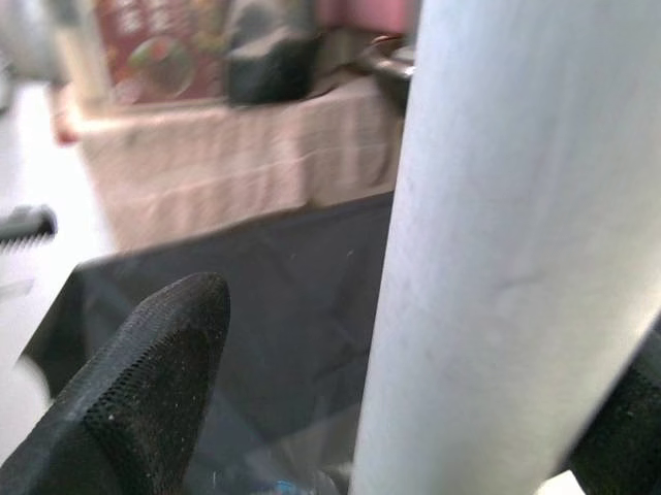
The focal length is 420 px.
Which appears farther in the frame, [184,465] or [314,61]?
[314,61]

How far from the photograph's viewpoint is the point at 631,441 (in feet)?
0.21

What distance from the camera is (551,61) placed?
0.03m

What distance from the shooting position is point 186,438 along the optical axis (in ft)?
0.23

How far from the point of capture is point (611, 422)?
64mm

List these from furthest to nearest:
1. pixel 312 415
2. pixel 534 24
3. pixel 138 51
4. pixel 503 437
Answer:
1. pixel 138 51
2. pixel 312 415
3. pixel 503 437
4. pixel 534 24

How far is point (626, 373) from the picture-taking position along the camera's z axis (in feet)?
0.20

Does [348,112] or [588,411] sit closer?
[588,411]

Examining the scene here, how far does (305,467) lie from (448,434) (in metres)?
0.16

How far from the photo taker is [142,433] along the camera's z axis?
62mm

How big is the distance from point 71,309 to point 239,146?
0.49 meters

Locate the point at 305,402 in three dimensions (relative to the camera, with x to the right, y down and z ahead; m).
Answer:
(-0.013, 0.085, 0.222)

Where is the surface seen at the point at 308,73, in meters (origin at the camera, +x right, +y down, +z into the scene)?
(-0.040, -0.311, 0.766)

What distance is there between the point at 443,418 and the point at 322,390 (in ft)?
0.59

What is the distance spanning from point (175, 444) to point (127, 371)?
0.02 metres

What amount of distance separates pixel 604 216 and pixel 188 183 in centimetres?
72.6

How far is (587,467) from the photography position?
0.07 metres

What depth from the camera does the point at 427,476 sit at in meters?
0.07

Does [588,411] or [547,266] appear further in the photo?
[588,411]

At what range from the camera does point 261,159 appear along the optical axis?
75.2 centimetres

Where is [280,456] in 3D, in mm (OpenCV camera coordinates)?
(-24, 102, 198)

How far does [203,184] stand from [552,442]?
717 millimetres

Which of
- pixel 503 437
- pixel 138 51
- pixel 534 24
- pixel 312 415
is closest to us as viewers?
pixel 534 24
